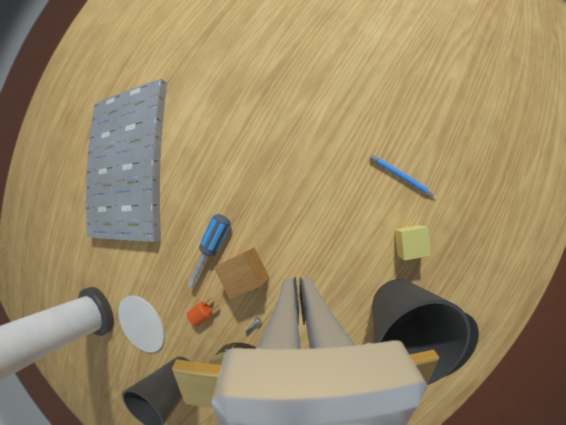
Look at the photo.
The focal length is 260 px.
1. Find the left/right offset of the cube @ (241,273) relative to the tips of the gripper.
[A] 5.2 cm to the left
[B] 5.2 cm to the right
A
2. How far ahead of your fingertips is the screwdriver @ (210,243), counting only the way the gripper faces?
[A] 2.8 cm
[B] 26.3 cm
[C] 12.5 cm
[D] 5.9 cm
C
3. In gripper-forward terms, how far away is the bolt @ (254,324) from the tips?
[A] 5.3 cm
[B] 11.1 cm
B
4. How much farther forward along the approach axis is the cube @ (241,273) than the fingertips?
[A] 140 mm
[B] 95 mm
B
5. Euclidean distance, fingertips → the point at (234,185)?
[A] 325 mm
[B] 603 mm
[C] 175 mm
C
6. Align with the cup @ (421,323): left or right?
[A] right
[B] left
A
